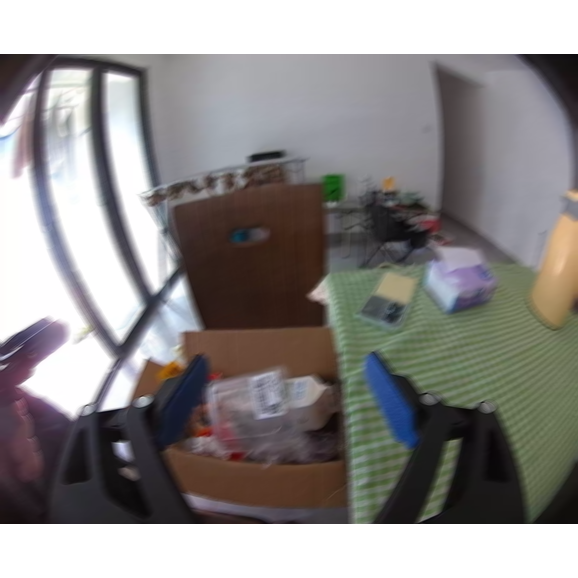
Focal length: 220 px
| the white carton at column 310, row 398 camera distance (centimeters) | 32 |
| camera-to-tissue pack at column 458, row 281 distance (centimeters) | 30 |
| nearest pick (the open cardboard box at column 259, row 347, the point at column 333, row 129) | open cardboard box at column 259, row 347 |
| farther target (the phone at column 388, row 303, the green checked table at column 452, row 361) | phone |
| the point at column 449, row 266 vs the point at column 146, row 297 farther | point at column 146, row 297 |
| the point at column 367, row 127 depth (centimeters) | 169 |
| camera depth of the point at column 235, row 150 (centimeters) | 187 |
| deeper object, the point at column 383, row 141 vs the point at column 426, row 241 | point at column 383, row 141 |
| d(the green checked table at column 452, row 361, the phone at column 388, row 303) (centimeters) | 15 |
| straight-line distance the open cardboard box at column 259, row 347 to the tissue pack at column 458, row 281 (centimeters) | 37 |
